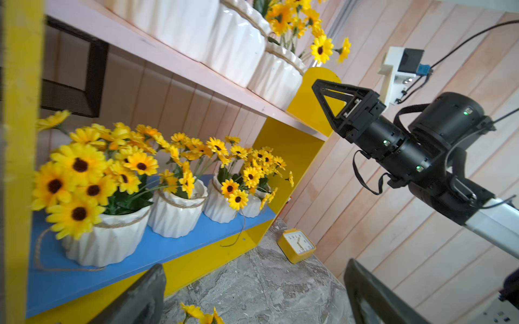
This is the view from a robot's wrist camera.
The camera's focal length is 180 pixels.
**Question:** From the gripper's fingertips, what is the position of the twine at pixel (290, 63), in centimetres? Axes: x right, y down, z forward.
**Answer:** (6.0, -21.2, 21.1)

